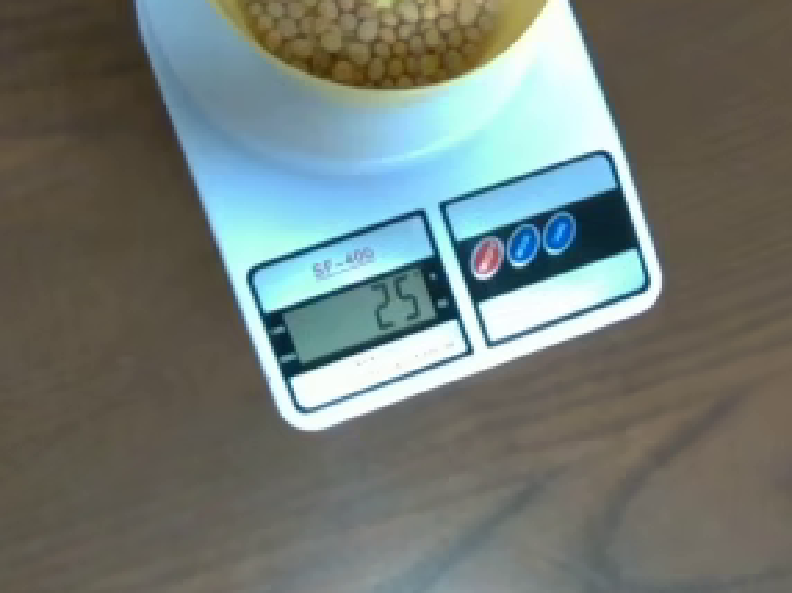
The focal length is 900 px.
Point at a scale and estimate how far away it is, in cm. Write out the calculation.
Pixel: (433, 239)
Edges: (197, 183), (583, 44)
Span in pixels = √((583 - 197)² + (183 - 44)²) = 410 px
Real span ≈ 15.0 cm
Distance from the camera = focal length × real span / span in pixels = 900 × 15.0 / 410 = 32.9 cm
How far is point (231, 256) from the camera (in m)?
0.32
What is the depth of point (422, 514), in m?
0.34
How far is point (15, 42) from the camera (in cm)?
33.3
